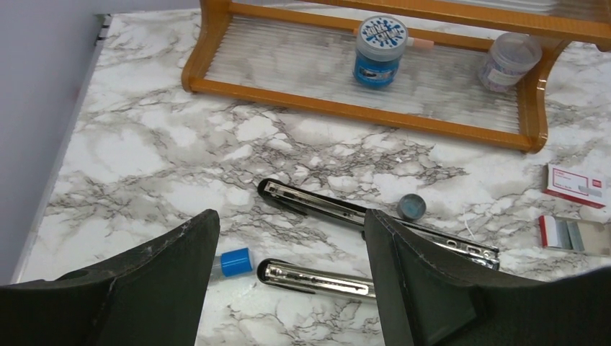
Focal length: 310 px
Operator: What's the distance between the gripper's fingertips and the blue jar, in cm? No need to be exact. Digits only.
Robot: 34
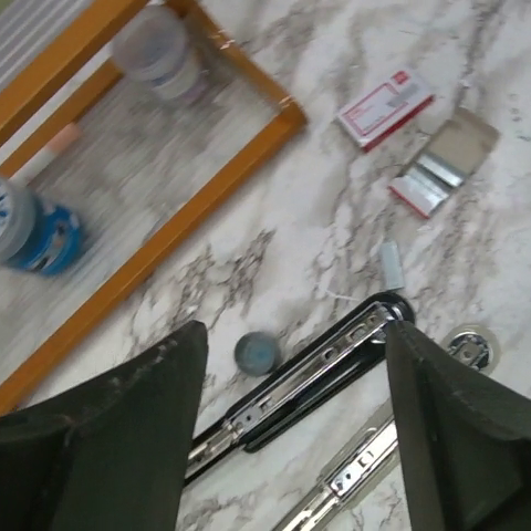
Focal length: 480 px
Operator: What's the distance between the gripper's fingertips and the red-and-white box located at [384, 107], in cm? No need to be exact. Digits only.
Robot: 27
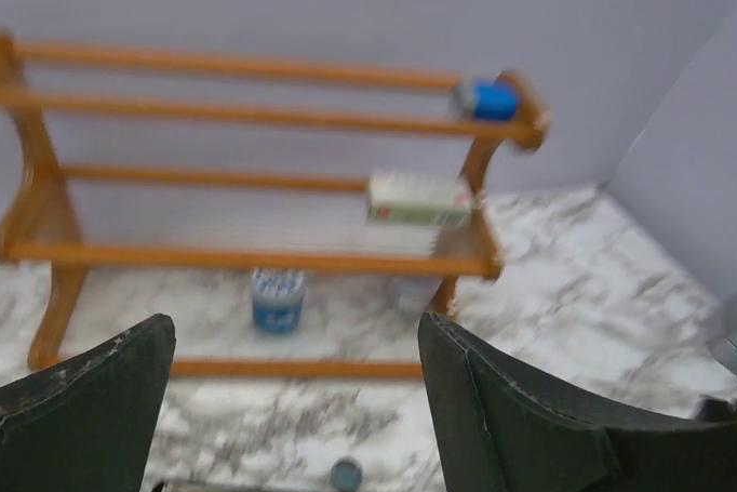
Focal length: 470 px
Operator: What's the distance between the gripper's fingertips and the wooden rack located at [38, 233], in cm? No need to be exact. Digits only.
Robot: 44
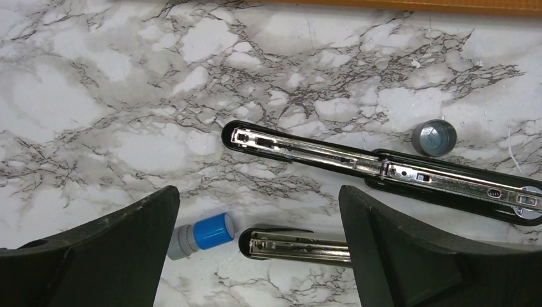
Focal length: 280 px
Operator: What's the distance between the gripper's fingertips and the small blue cap located at [213, 228], in cm? No need to be exact. Digits only.
Robot: 12
